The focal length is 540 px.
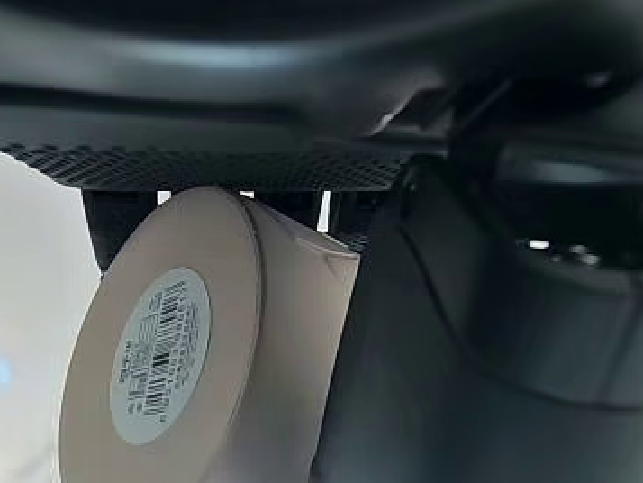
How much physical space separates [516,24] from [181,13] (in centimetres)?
2.9

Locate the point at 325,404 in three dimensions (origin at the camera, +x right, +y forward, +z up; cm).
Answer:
(0.0, 8.0, -2.4)

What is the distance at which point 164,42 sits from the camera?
4.9 centimetres

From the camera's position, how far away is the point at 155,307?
101 millimetres

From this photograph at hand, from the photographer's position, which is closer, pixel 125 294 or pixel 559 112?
pixel 559 112

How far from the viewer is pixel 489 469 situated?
5.8 cm

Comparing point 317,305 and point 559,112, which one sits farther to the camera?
point 317,305

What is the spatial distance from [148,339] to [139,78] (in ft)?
0.200

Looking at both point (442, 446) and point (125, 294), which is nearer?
point (442, 446)

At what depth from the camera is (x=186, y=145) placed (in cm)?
6.4

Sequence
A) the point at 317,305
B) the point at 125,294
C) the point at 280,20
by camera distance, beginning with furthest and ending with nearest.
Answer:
the point at 125,294
the point at 317,305
the point at 280,20

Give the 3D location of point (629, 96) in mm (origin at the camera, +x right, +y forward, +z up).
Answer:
(30, 58, 14)

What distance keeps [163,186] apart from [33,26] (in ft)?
0.191

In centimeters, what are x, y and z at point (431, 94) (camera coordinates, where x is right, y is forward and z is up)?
(1.1, 6.1, 1.5)

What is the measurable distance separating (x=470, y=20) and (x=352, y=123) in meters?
0.016

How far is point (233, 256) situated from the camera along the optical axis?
9.2cm

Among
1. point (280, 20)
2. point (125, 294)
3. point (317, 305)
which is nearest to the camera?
point (280, 20)

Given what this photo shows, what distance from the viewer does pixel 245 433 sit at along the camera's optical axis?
79mm

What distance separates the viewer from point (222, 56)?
5.1 centimetres

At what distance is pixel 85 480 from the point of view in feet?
0.316

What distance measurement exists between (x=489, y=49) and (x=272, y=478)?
6.5cm

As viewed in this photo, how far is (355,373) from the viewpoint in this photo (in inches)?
2.79
